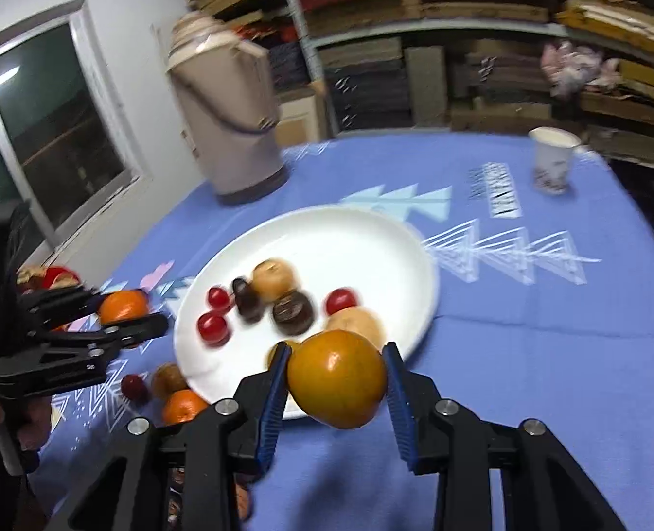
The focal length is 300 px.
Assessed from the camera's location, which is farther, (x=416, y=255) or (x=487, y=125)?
(x=487, y=125)

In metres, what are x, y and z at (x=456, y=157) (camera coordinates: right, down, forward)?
(0.228, -0.195, 0.473)

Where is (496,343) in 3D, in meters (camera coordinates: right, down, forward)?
(0.138, 0.062, 0.209)

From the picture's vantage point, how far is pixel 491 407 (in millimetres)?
172

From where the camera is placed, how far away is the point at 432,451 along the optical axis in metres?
0.057

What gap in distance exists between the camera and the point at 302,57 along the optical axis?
122.0cm

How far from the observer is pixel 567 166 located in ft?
0.971

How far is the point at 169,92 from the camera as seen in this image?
48.52 inches

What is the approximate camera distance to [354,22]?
3.199ft

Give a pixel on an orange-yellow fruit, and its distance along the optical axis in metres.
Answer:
[337,379], 0.090 metres

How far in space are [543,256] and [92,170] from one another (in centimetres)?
172.0

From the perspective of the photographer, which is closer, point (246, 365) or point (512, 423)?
point (512, 423)

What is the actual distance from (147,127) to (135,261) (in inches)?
44.55

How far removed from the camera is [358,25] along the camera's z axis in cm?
98.2

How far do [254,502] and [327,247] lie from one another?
272 millimetres

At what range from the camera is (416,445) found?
5.9cm

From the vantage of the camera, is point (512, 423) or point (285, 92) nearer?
point (512, 423)

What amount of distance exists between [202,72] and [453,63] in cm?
128.0
